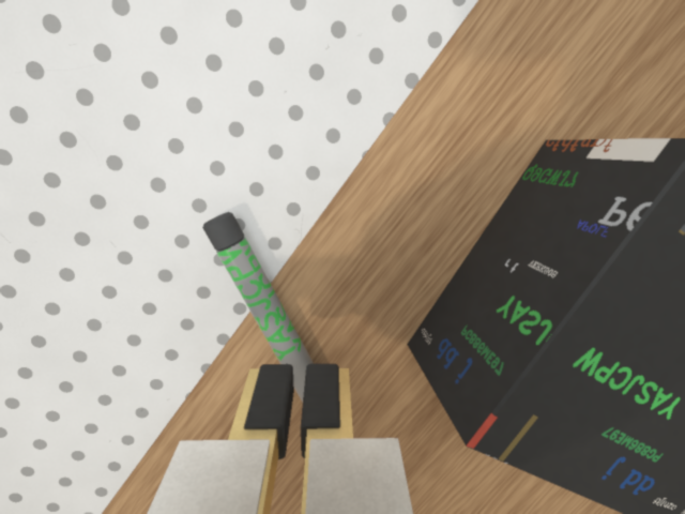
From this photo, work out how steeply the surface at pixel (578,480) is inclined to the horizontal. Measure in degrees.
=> 0 degrees
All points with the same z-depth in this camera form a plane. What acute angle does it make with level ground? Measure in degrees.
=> 19 degrees
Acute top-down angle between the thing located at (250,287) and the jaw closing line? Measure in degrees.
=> 66 degrees
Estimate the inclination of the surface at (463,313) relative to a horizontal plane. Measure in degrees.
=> 90 degrees
